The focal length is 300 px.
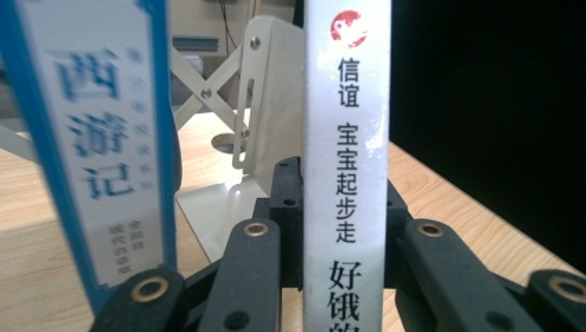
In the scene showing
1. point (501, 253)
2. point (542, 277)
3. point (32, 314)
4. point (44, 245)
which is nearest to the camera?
point (542, 277)

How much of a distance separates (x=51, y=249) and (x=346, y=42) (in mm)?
267

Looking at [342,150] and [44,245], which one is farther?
[44,245]

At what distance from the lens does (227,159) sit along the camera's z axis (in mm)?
363

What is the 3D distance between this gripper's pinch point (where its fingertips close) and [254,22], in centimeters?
18.7

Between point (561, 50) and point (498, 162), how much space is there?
0.961ft

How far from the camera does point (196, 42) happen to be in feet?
4.648

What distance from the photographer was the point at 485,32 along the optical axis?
842 millimetres

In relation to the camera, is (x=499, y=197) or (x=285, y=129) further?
(x=499, y=197)

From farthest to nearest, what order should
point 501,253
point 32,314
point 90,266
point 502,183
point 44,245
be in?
point 502,183, point 501,253, point 44,245, point 32,314, point 90,266

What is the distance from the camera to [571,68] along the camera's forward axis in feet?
2.232

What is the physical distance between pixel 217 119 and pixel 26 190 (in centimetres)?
23.0

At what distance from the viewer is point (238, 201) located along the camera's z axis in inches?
12.02

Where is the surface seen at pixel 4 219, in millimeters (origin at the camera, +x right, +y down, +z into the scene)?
(-230, 42, 238)

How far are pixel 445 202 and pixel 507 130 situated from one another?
0.573 metres

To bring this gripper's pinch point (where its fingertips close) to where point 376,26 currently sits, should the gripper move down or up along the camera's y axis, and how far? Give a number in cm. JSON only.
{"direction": "up", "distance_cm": 3.7}

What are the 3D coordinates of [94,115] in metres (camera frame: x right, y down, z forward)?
(-0.042, -0.011, 0.063)

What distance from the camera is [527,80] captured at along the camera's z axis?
75.2cm

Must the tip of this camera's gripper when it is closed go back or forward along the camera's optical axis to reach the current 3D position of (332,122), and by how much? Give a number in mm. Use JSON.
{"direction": "back", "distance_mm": 47}

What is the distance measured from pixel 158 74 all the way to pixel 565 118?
907mm

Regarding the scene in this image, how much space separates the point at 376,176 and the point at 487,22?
3.343ft

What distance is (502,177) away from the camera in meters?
0.804

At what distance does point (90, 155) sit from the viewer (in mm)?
67

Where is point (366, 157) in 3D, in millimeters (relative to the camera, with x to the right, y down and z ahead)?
(17, -2, 68)

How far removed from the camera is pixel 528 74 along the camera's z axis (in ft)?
2.460

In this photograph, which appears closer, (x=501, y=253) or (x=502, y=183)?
(x=501, y=253)

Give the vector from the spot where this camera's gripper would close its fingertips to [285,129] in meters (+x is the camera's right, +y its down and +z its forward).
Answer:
(-0.017, -0.041, 0.157)
